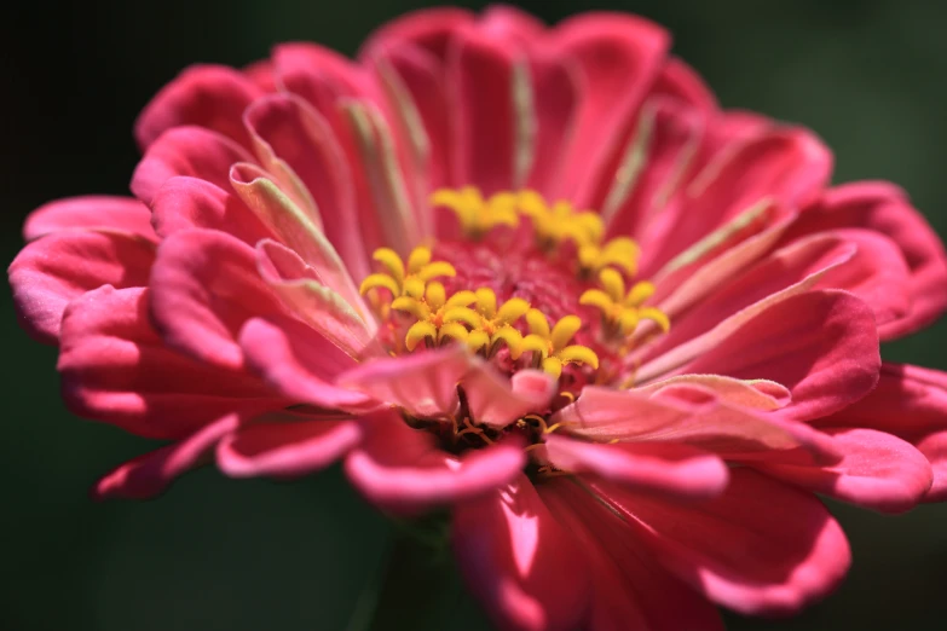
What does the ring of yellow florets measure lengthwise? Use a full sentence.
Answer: Along its longest axis, the ring of yellow florets measures 1.0 inches.
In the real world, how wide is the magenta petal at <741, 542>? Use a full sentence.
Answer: The physical width of the magenta petal at <741, 542> comes out to 0.4 inches.
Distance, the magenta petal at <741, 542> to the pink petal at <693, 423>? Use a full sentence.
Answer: The straight-line distance between the magenta petal at <741, 542> and the pink petal at <693, 423> is 0.4 inches.
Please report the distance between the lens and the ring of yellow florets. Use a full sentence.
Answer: The ring of yellow florets appears at a camera distance of 4.9 inches.
